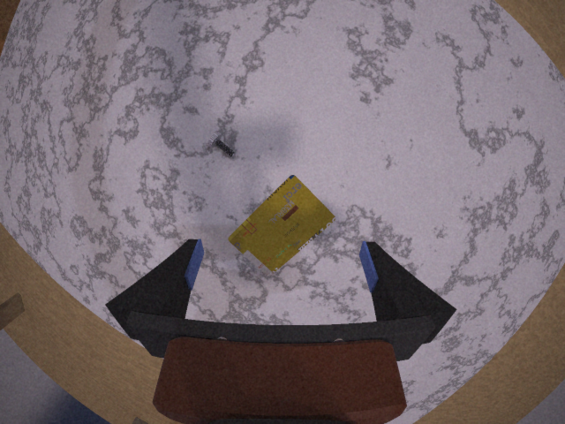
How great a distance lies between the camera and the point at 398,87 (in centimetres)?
18.1

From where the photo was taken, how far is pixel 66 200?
24.7cm

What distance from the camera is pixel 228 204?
226 millimetres

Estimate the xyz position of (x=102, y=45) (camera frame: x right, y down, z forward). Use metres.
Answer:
(-0.192, -0.177, 0.189)

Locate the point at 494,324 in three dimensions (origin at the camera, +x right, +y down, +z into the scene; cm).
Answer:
(28.1, 14.9, 23.9)

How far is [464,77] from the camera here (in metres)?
0.169

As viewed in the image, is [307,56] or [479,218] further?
[479,218]

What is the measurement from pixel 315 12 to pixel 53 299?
264.2 cm

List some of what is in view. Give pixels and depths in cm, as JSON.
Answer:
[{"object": "bolt", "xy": [221, 144], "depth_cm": 20.1}, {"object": "card", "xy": [282, 226], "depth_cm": 22.6}]

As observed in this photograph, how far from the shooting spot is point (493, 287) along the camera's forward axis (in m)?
0.224

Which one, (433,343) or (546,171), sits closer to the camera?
(546,171)

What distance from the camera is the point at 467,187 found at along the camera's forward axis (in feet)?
0.649

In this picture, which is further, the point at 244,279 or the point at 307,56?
the point at 244,279

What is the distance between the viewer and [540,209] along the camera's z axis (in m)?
0.191

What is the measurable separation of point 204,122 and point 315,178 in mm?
107

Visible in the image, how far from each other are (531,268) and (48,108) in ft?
2.107

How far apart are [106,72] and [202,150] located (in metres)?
0.146

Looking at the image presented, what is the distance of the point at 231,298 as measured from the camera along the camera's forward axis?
256mm
